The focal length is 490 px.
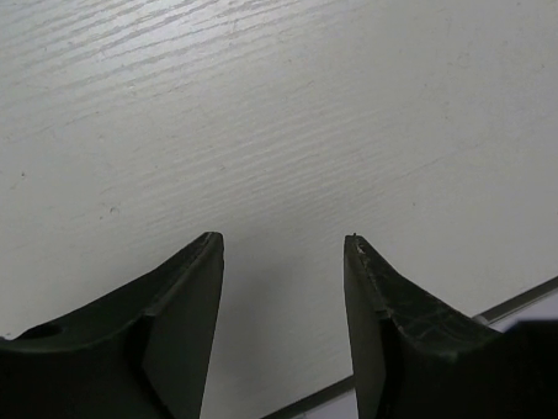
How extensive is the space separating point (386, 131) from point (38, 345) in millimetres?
208

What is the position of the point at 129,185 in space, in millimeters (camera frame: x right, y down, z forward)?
(-70, -11, 231)

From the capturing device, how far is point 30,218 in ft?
0.745

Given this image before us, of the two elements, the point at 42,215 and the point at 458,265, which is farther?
the point at 458,265

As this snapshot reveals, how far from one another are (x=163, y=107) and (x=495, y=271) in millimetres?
200

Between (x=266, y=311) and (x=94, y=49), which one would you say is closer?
(x=94, y=49)

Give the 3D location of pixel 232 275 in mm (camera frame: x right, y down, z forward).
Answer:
(-23, 33, 246)

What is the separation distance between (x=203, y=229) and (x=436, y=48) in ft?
0.489

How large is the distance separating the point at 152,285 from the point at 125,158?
0.139 m

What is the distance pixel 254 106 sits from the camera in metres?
0.233

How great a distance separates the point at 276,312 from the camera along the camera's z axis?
25.4 cm

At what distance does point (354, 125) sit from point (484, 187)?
0.082m

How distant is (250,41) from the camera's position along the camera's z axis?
227mm

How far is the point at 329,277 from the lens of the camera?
255mm

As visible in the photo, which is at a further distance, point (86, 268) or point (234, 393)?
point (234, 393)

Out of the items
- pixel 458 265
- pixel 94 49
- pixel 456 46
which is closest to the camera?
pixel 94 49

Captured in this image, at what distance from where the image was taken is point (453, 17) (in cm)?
23.9

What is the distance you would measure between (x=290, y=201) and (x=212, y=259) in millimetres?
110

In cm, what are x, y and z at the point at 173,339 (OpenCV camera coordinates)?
(-2.1, 2.6, 10.0)

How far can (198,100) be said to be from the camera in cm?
22.8

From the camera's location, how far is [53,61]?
216mm

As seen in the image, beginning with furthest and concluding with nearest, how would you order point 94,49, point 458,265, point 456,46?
point 458,265
point 456,46
point 94,49

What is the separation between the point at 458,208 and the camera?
0.259 metres
